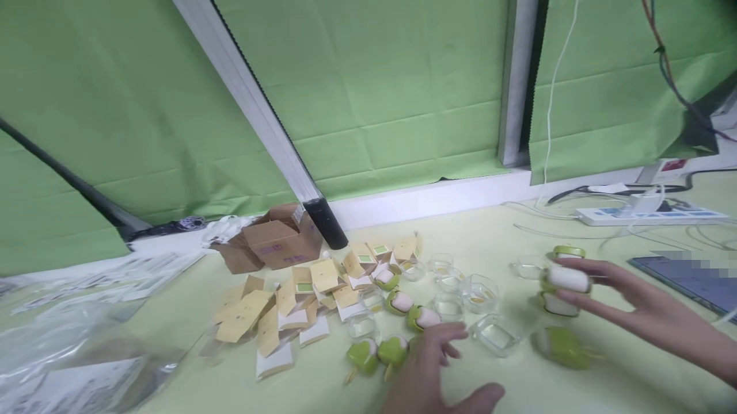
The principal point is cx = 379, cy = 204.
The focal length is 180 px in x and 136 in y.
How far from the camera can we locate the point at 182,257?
0.767 metres

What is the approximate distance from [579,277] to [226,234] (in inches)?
31.04

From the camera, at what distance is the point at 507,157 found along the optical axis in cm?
65.3

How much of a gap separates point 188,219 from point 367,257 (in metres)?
0.728

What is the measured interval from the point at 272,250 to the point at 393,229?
1.273 ft

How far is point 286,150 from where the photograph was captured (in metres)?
0.599

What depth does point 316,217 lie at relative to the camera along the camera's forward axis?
1.740 feet

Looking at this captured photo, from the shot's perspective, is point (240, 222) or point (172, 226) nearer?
point (240, 222)

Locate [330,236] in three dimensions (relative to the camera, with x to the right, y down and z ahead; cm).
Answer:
(-15.1, 13.2, 57.3)

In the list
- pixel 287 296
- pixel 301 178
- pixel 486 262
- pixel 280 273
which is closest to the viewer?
pixel 287 296

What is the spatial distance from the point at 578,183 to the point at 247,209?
1293 millimetres

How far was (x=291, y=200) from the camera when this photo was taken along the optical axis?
2.497ft

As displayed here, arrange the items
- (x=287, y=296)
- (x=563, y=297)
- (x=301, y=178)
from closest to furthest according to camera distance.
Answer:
1. (x=563, y=297)
2. (x=287, y=296)
3. (x=301, y=178)

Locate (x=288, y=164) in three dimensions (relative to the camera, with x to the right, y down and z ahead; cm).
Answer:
(-30.6, -18.0, 62.3)

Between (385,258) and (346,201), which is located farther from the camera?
(346,201)

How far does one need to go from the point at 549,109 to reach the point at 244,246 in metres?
1.010

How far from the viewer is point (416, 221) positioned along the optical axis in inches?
27.35

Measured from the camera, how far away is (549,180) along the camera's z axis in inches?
24.85

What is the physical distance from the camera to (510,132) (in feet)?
1.980

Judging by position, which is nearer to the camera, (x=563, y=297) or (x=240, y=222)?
(x=563, y=297)

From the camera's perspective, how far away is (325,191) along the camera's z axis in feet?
2.436

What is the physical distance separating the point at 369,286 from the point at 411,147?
0.577 metres

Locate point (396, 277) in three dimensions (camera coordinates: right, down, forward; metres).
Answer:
(0.039, 0.215, 0.408)
